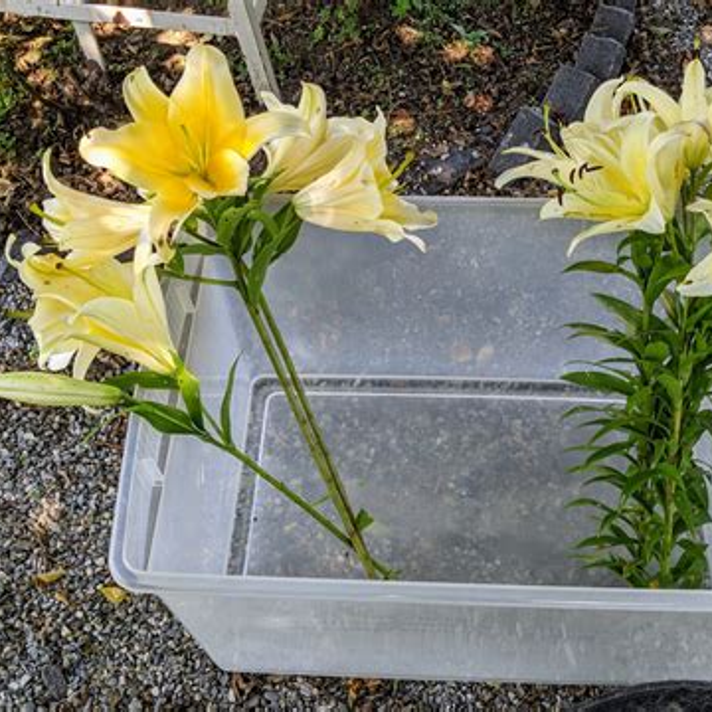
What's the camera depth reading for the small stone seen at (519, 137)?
It's roughly 5.5 feet from the lens.
